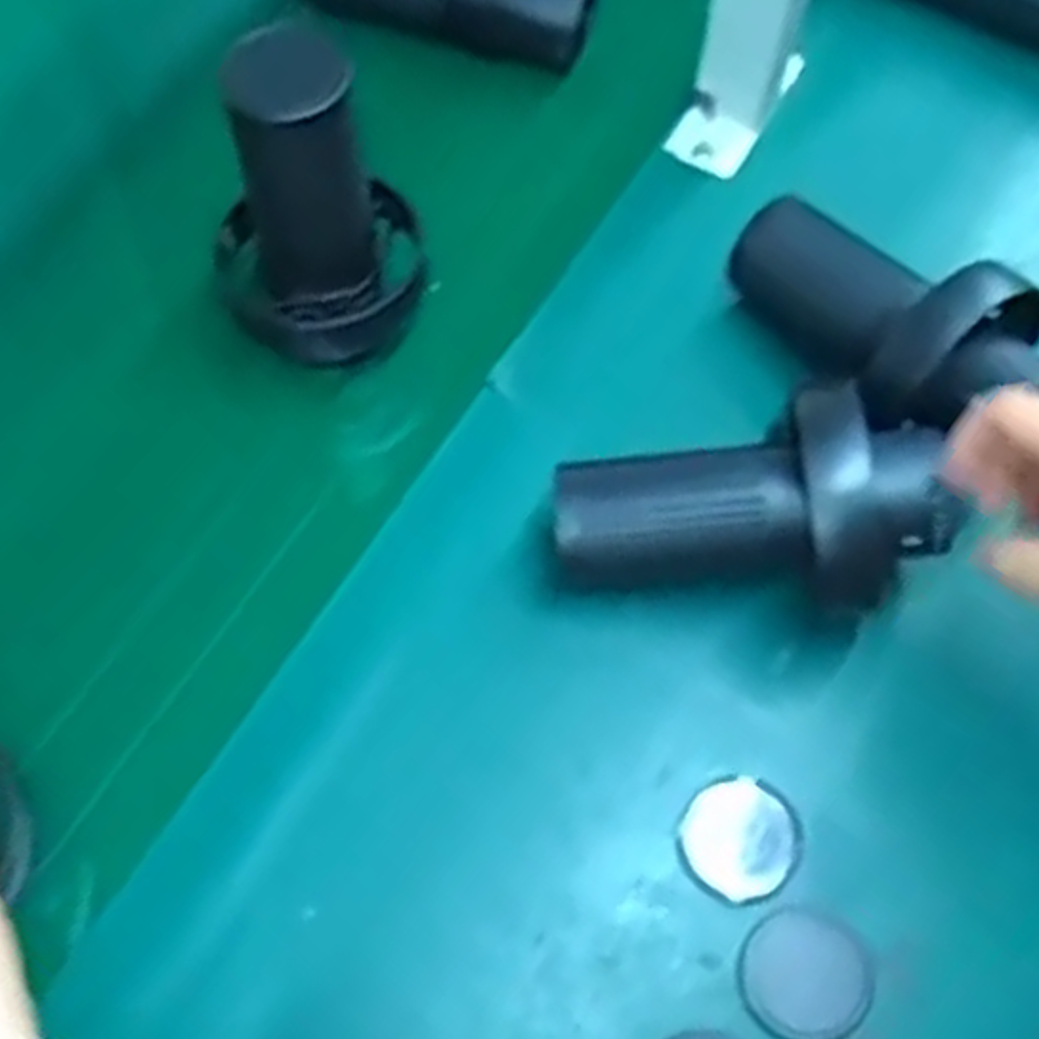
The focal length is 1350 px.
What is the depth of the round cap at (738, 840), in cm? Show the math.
Edge pixels: (738, 776), (738, 906)
Physical size ~ 5.4 cm
Size in pixels = 906 - 776 = 130 px
Depth = focal length * physical size / size in pixels = 1350 * 5.4 / 130 = 56.1 cm
